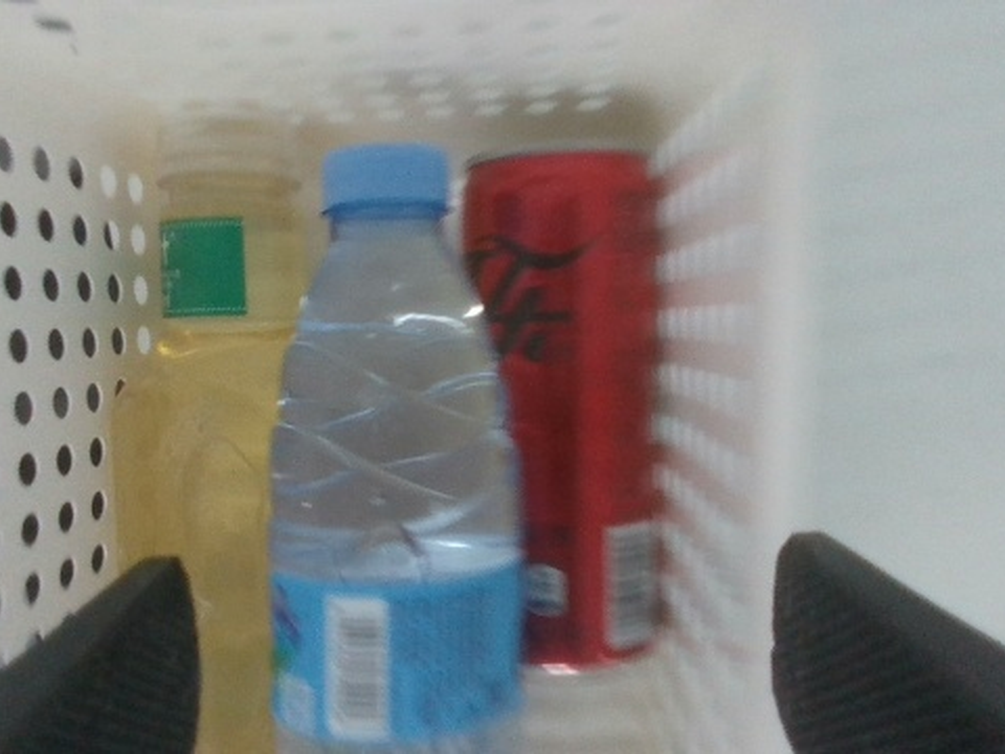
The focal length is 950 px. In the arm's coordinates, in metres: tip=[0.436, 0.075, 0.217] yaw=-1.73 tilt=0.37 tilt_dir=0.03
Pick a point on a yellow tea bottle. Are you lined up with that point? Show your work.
Yellow tea bottle: at (222, 419)
Spot straight below the gripper: (516, 507)
Error right in the picture: about -0.085 m
Error up in the picture: about 0.021 m
Picture right, in the arm's axes = (cos(yaw), sin(yaw)) = (cos(-1.73), sin(-1.73)) = (-0.159, -0.987)
Picture up, in the arm's axes = (-sin(yaw), cos(yaw)) = (0.987, -0.159)
Move = error right * picture right + error up * picture up = -0.085 * (-0.159, -0.987) + 0.021 * (0.987, -0.159) = (0.034, 0.081) m
Goal = tip + move = (0.436, 0.075) + (0.034, 0.081) = (0.470, 0.156) m
Distance to move = sqrt(0.034^2 + 0.081^2) = 0.088 m
Lined up (within 0.02 m)? 0.088 >= 0.02, so no
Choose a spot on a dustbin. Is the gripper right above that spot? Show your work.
Dustbin: at (3, 378)
Spot straight below the gripper: (516, 507)
Error right in the picture: about -0.126 m
Error up in the picture: about 0.034 m
Picture right, in the arm's axes = (cos(yaw), sin(yaw)) = (cos(-1.73), sin(-1.73)) = (-0.159, -0.987)
Picture up, in the arm's axes = (-sin(yaw), cos(yaw)) = (0.987, -0.159)
Move = error right * picture right + error up * picture up = -0.126 * (-0.159, -0.987) + 0.034 * (0.987, -0.159) = (0.054, 0.119) m
Goal = tip + move = (0.436, 0.075) + (0.054, 0.119) = (0.490, 0.194) m
Distance to move = sqrt(0.054^2 + 0.119^2) = 0.131 m
Lined up (within 0.02 m)? 0.131 >= 0.02, so no
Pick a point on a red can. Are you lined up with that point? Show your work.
Red can: at (566, 398)
Spot straight below the gripper: (516, 507)
Error right in the picture: about 0.013 m
Error up in the picture: about 0.024 m
Picture right, in the arm's axes = (cos(yaw), sin(yaw)) = (cos(-1.73), sin(-1.73)) = (-0.159, -0.987)
Picture up, in the arm's axes = (-sin(yaw), cos(yaw)) = (0.987, -0.159)
Move = error right * picture right + error up * picture up = 0.013 * (-0.159, -0.987) + 0.024 * (0.987, -0.159) = (0.022, -0.017) m
Goal = tip + move = (0.436, 0.075) + (0.022, -0.017) = (0.458, 0.058) m
Distance to move = sqrt(0.022^2 + (-0.017)^2) = 0.028 m
Lined up (within 0.02 m)? 0.028 >= 0.02, so no
